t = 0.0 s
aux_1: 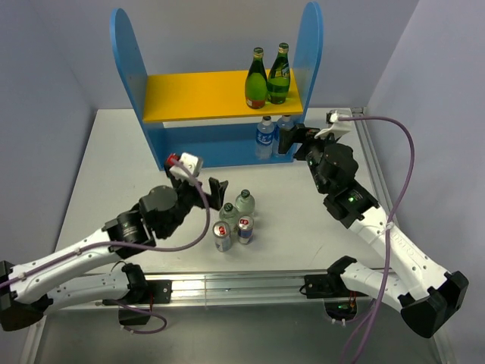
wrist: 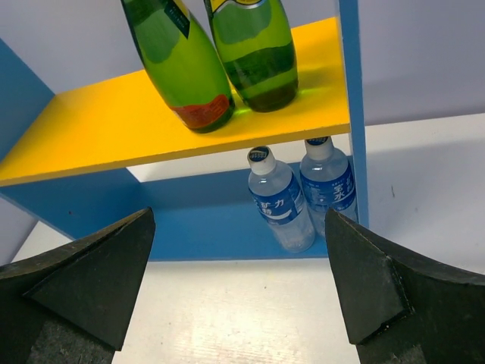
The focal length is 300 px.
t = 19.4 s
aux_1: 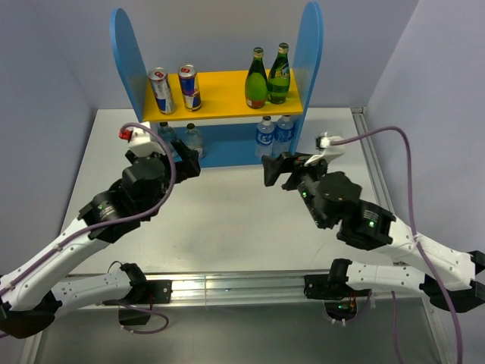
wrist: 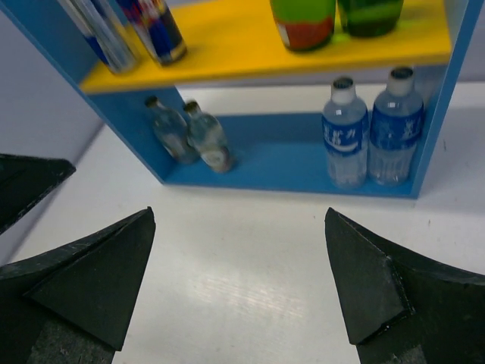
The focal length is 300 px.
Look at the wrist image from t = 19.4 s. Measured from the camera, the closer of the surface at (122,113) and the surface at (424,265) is the surface at (424,265).
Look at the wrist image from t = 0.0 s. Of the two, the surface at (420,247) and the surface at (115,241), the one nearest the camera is the surface at (115,241).
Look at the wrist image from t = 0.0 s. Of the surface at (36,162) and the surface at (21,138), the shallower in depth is the surface at (36,162).
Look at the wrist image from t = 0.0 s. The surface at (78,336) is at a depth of 8.6 centimeters.
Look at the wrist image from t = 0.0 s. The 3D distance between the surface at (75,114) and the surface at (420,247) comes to 55.1 centimeters.
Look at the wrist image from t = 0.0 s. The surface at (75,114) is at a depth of 44.7 centimeters.
